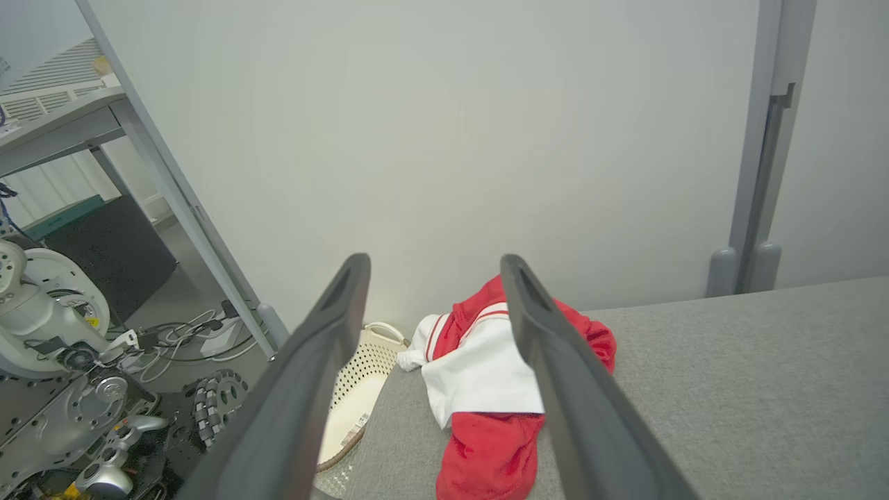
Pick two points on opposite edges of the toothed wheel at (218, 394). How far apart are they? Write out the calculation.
Real size ~ 13.3 cm
Edges: (198, 425), (234, 372)
Size in the image = sqrt((234 - 198)**2 + (425 - 372)**2) = 64 px
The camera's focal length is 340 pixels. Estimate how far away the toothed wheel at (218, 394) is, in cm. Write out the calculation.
Distance = focal length * real size / size in the image = 340 * 13.3 / 64 = 70.7 cm
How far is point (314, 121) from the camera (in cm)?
57.8
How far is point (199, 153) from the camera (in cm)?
64.3
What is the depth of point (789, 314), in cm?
30.7
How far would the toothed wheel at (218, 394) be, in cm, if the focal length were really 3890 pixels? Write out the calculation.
Distance = focal length * real size / size in the image = 3890 * 13.3 / 64 = 808.4 cm
